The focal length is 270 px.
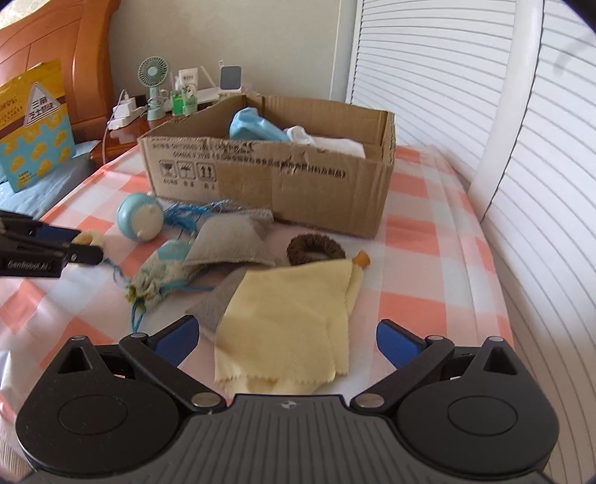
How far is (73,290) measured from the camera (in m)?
0.194

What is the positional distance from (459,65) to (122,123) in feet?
2.957

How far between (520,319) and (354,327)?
27.6 centimetres

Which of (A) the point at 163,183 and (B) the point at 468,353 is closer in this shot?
(B) the point at 468,353

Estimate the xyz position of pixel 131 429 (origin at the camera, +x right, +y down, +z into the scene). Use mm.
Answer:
(-32, 35, 41)

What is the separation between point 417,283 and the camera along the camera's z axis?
21.4 cm

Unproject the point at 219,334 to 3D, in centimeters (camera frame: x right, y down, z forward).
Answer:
(-3.9, 4.4, 14.8)

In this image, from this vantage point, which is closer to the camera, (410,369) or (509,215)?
(410,369)

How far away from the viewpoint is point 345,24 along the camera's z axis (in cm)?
73.0

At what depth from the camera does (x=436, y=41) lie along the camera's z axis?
384 millimetres

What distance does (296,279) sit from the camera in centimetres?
18.5

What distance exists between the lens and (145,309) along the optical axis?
17.8 centimetres

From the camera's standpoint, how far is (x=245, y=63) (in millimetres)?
827

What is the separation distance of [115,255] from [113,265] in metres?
0.016

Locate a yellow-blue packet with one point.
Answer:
[32,127]

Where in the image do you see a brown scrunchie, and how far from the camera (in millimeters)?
(314, 248), 228 millimeters

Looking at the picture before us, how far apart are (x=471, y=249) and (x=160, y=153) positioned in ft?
1.112

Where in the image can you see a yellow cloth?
(294, 319)

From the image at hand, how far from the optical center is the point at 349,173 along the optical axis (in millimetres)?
208

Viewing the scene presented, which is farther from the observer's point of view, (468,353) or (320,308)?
(320,308)
